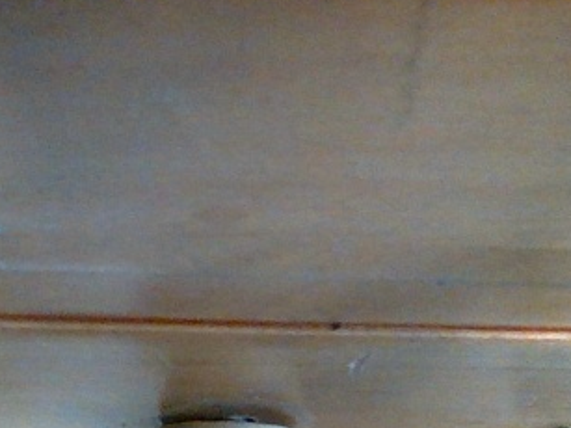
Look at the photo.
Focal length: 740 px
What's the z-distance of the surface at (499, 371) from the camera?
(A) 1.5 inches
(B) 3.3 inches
B
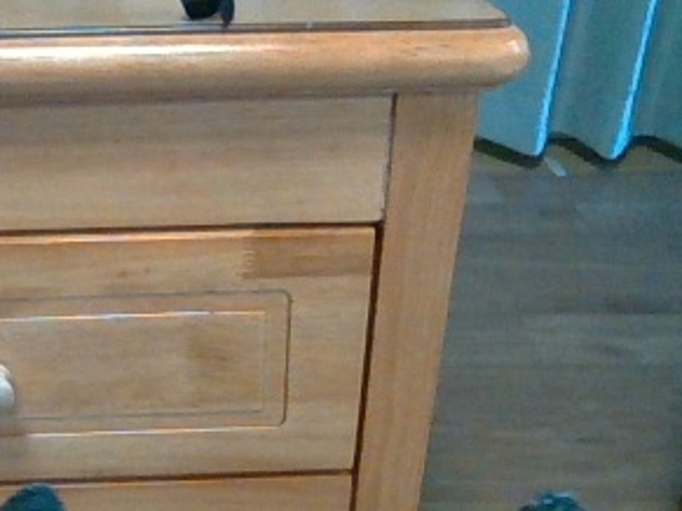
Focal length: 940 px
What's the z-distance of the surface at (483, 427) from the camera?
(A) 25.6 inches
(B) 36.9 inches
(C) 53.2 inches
B
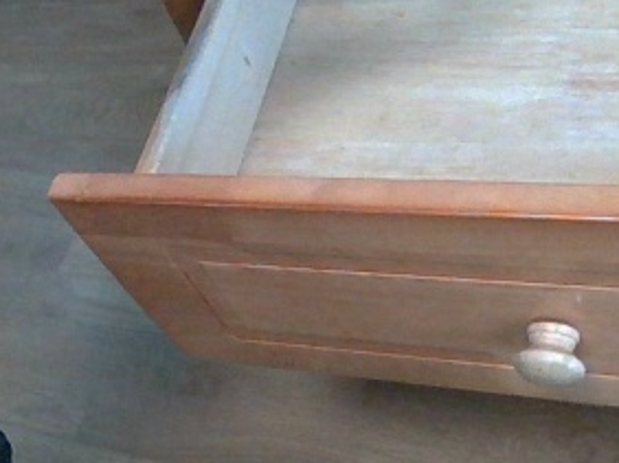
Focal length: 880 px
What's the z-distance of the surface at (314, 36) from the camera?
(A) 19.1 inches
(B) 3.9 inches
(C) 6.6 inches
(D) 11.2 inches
A
